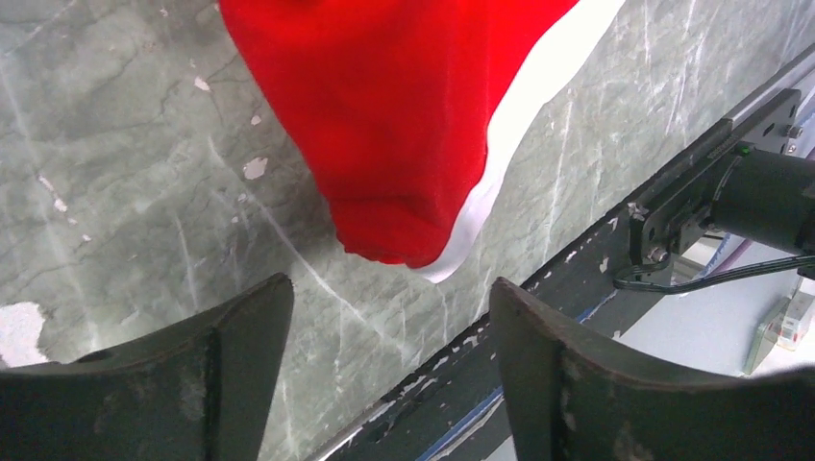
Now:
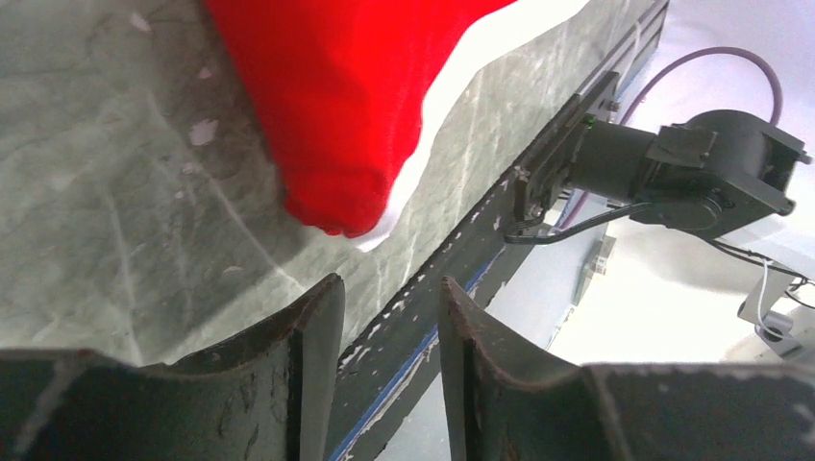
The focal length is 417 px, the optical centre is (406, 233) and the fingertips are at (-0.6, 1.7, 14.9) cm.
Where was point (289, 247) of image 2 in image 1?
[341, 271]
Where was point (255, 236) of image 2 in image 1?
[306, 259]
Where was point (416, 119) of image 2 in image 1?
[479, 148]
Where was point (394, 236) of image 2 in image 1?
[463, 270]
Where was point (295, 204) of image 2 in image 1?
[341, 231]
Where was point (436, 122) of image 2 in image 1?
[505, 153]
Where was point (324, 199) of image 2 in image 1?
[369, 227]
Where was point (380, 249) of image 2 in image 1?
[445, 282]
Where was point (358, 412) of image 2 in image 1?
[424, 443]
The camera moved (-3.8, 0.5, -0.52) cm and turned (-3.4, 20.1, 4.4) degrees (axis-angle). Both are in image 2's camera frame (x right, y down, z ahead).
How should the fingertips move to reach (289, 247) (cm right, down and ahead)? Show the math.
Same point in image 1: (341, 271)
Lens distortion: small
Without the rotation = (341, 271) rotated by (3.4, -20.1, -4.4) degrees = (179, 261)
Shift in x = 179 - 289 = -110 px
Pixels from centre = 179 - 406 = -227 px
Depth = (focal length * move right - pixels from centre * move ahead) / shift = (417 * (-3.8) - (-227) * (-0.52)) / (-110) = (-1584.6 - 118.04) / (-110) = -1702.64 / (-110) = 15.5 cm
Right of the camera = (x - centre x) * depth / focal length = (289 - 406) * 15.5 / 417 = -4.3 cm
Down from the camera = (y - centre y) * depth / focal length = (247 - 233) * 15.5 / 417 = 0.5 cm
Offset = (right, down, depth) - fingertips = (-4.3, 0.5, 15.5) - (-0.6, 1.7, 14.9) = (-3.7, -1.2, 0.6) cm
Would the fingertips close on that exact spot? maybe
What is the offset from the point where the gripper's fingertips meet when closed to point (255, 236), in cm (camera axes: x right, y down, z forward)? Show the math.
Same point in image 1: (306, 259)
Lens distortion: small
Without the rotation = (306, 259) rotated by (3.4, -20.1, -4.4) degrees = (132, 251)
Shift in x = 132 - 255 = -123 px
Pixels from centre = 132 - 406 = -274 px
Depth = (focal length * move right - pixels from centre * move ahead) / shift = (417 * (-3.8) - (-274) * (-0.52)) / (-123) = (-1584.6 - 142.48) / (-123) = -1727.08 / (-123) = 14.0 cm
Right of the camera = (x - centre x) * depth / focal length = (255 - 406) * 14.0 / 417 = -5.1 cm
Down from the camera = (y - centre y) * depth / focal length = (236 - 233) * 14.0 / 417 = 0.1 cm
Offset = (right, down, depth) - fingertips = (-5.1, 0.1, 14.0) - (-0.6, 1.7, 14.9) = (-4.5, -1.6, -0.9) cm
Would the fingertips close on that exact spot? maybe
